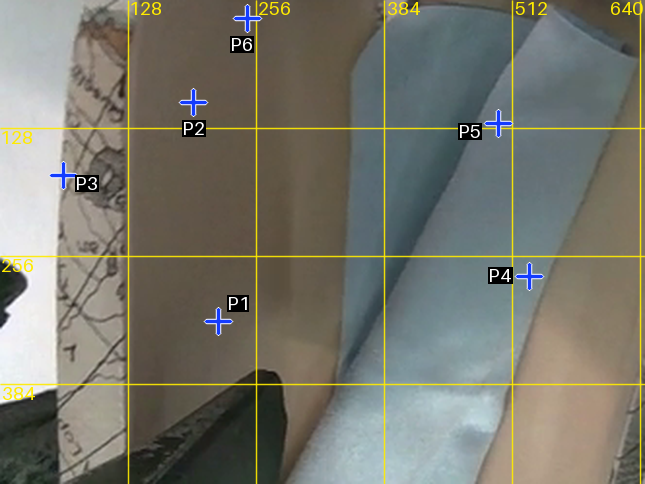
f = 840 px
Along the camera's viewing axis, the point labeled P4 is 0.121 metres out.
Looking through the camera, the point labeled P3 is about 0.104 metres away.
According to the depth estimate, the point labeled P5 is 0.117 metres from the camera.
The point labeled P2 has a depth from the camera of 0.110 metres.
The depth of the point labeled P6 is 0.115 metres.
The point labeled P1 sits 0.124 metres from the camera.
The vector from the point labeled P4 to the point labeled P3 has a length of 0.063 metres.
